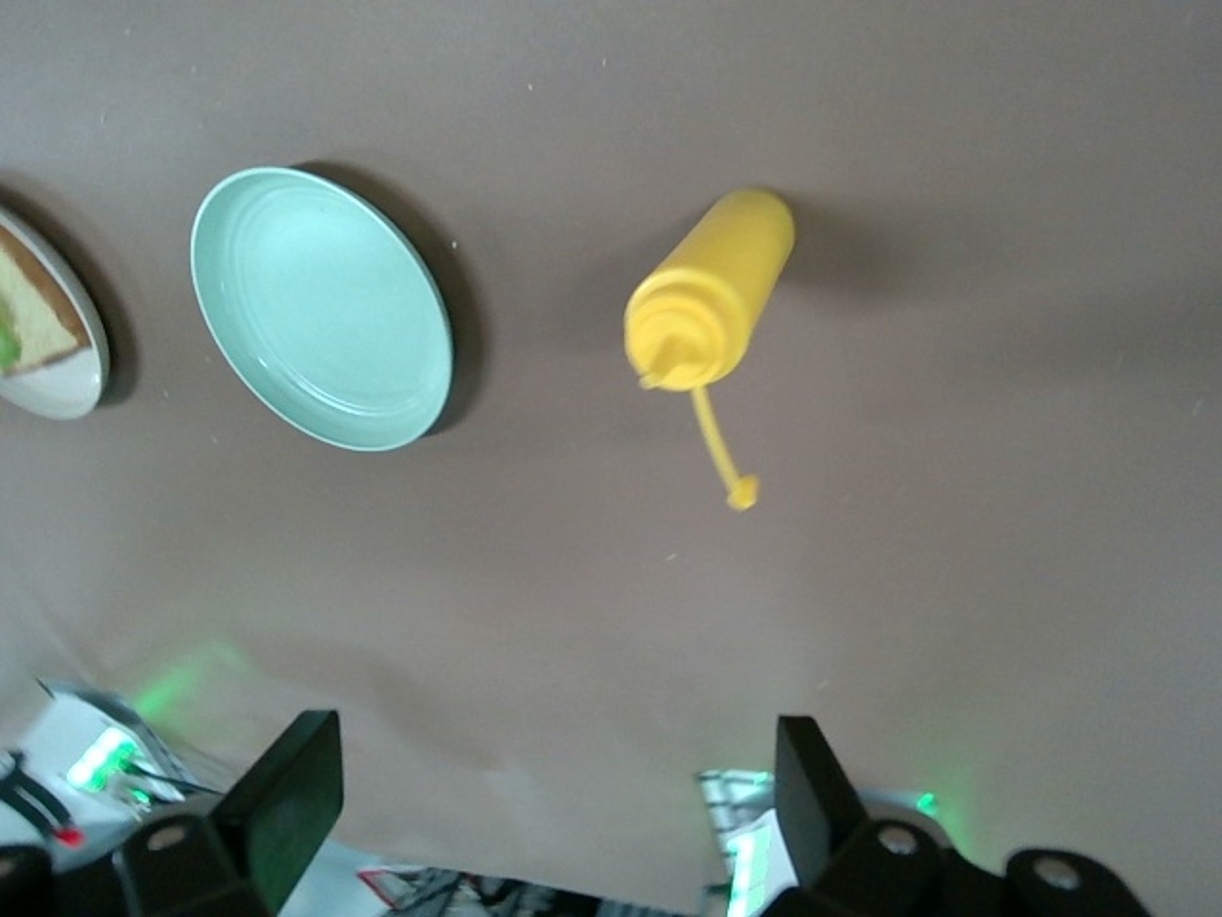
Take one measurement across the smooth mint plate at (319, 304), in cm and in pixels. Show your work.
Physical size ≈ 19.7 cm
Opposite edges: (210, 195), (434, 419)
Apparent size = √((434 − 210)² + (419 − 195)²) = 317 px
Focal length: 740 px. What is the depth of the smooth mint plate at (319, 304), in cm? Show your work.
Depth = focal length × physical size / apparent size = 740 × 19.7 / 317 = 46.0 cm
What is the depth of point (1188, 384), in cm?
35.3
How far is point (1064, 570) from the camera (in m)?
0.432
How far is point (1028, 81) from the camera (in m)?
0.313
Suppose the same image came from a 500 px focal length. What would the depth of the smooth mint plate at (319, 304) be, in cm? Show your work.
Depth = focal length × physical size / apparent size = 500 × 19.7 / 317 = 31.1 cm
